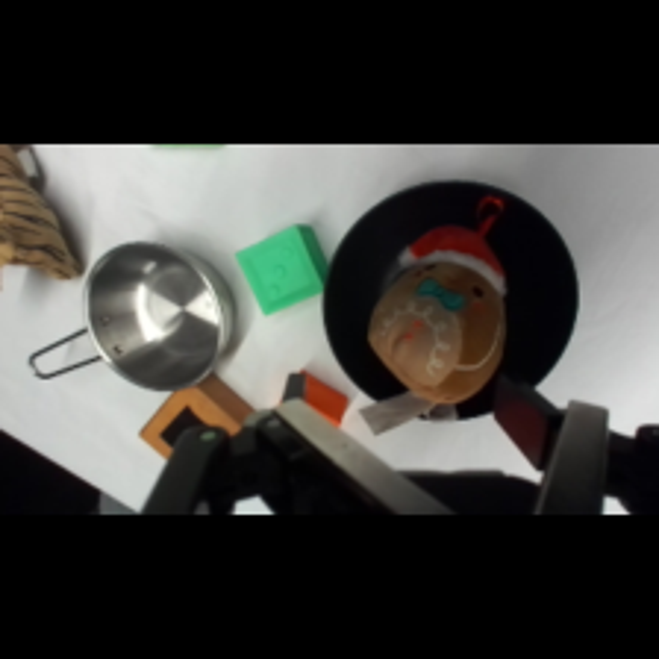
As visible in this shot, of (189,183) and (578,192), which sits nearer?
(578,192)

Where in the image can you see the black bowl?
[551,286]

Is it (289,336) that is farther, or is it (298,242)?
(289,336)

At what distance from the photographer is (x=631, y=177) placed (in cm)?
26.8

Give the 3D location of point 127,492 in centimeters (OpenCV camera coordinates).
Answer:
(-24.6, 19.3, 43.1)

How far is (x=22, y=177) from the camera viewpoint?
0.317 metres

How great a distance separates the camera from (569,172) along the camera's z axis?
0.273 m

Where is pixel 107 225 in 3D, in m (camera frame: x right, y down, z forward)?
(-0.217, -0.106, 0.345)

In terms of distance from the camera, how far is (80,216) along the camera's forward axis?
1.140 feet

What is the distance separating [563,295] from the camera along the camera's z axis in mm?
248

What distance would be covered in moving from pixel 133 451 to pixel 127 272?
0.704ft

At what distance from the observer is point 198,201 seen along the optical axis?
32.5cm

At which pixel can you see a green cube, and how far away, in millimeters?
[283, 269], 280 millimeters

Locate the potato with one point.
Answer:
(436, 328)

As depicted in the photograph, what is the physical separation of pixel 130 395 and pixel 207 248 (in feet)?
0.625

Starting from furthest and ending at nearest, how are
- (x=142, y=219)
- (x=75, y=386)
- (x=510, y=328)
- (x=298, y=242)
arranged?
(x=75, y=386)
(x=142, y=219)
(x=510, y=328)
(x=298, y=242)

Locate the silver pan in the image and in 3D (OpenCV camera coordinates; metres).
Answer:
(157,316), at (-0.175, -0.018, 0.359)

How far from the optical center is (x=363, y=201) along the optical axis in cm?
30.2

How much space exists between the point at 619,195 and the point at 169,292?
1.290 ft

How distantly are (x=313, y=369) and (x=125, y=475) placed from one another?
274 millimetres

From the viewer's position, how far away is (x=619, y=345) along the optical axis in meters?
0.300
